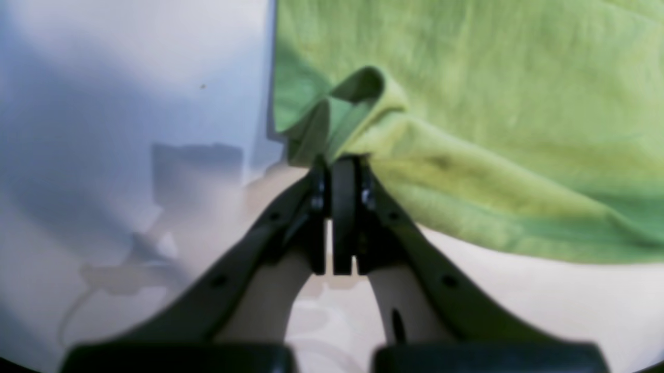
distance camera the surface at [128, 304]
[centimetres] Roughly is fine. 17 centimetres
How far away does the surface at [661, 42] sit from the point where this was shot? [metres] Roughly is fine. 0.15 metres
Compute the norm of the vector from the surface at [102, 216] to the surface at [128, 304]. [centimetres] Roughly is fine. 6 centimetres
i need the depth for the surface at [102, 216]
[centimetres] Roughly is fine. 15 centimetres
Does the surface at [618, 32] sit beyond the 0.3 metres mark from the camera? No
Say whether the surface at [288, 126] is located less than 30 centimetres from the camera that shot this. Yes
